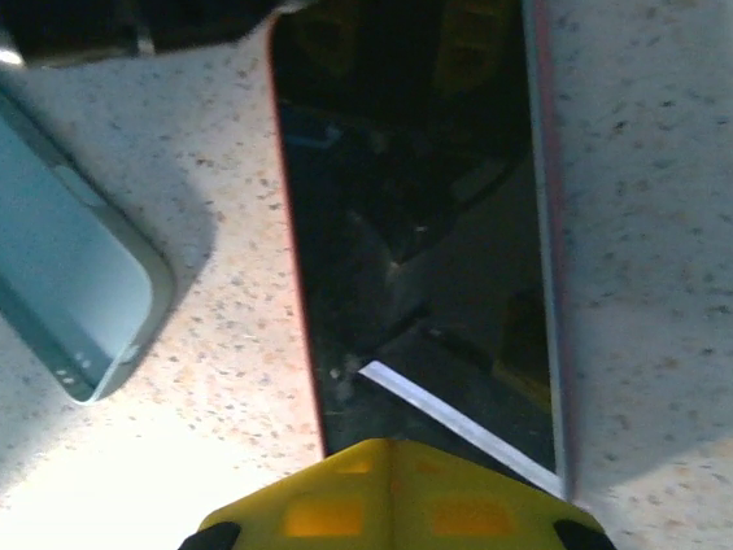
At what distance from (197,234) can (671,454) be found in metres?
0.16

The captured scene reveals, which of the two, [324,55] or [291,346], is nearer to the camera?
[324,55]

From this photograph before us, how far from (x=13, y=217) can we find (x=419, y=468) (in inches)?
8.17

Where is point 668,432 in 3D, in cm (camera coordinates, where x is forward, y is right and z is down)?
(12.4, 7.6, 4.0)

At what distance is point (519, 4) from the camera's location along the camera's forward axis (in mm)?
115

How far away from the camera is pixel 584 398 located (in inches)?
5.16

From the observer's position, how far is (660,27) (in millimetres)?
110

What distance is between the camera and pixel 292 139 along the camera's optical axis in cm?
14.7

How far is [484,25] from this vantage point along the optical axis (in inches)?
4.68

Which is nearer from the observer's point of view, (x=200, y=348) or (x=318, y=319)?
(x=318, y=319)

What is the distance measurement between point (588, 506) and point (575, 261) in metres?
0.07

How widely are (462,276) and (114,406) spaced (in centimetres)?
15.7

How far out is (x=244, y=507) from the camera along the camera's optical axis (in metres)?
0.07

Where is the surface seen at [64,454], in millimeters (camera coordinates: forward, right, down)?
(229, -134, 80)

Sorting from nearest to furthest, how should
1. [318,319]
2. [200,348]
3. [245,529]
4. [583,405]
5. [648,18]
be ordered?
[245,529], [648,18], [583,405], [318,319], [200,348]

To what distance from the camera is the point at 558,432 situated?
0.416 ft

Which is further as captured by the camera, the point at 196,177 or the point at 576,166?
the point at 196,177

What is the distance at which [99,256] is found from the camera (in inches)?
7.56

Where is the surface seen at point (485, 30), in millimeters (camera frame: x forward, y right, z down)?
(119, 28, -58)

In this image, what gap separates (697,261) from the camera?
0.12 m

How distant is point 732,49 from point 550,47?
0.04m

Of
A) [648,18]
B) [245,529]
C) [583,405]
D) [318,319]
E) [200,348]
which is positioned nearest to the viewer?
[245,529]

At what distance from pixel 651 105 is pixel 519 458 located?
0.09 m
